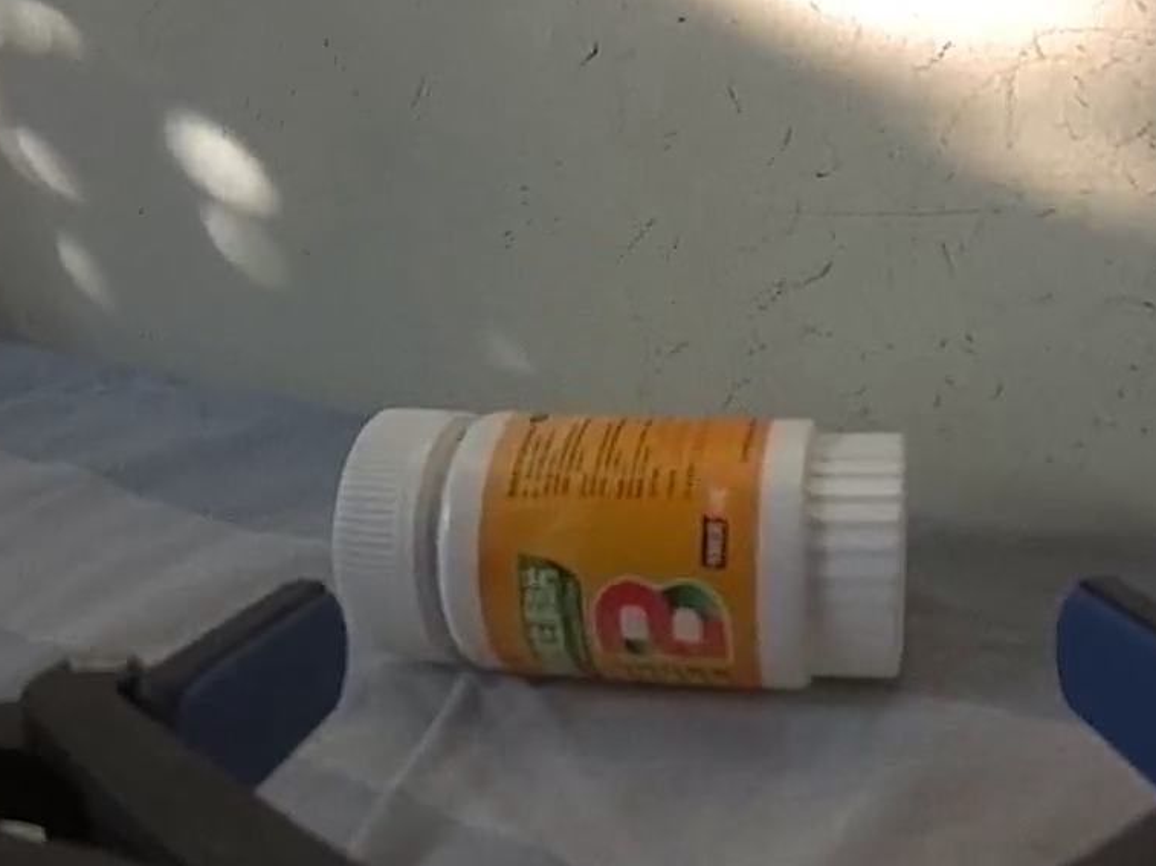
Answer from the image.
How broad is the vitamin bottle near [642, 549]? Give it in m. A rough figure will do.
~0.05 meters

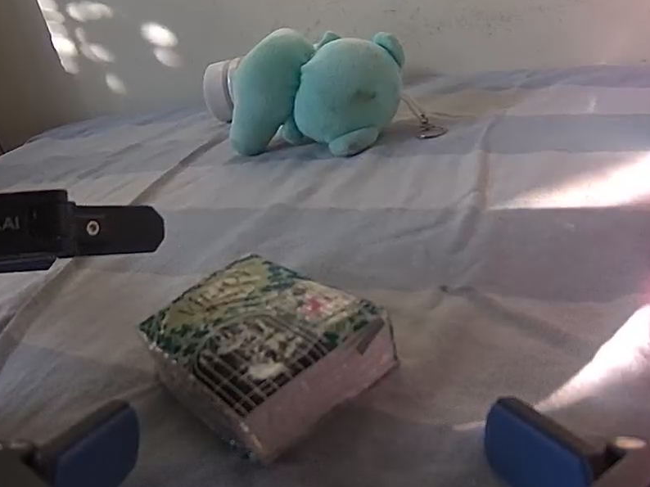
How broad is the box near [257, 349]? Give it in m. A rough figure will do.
~0.06 meters

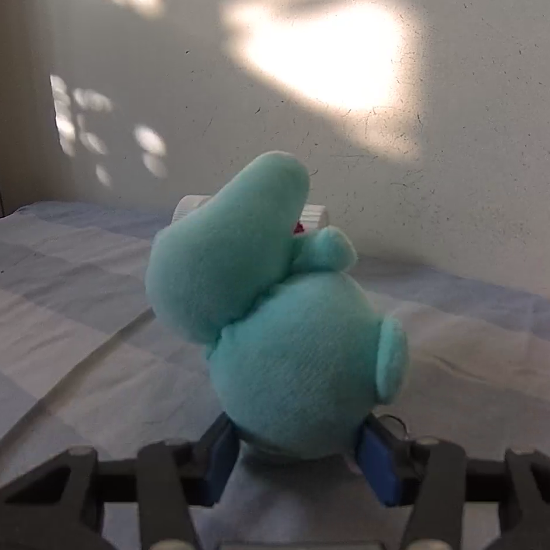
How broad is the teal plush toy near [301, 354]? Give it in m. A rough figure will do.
~0.05 meters

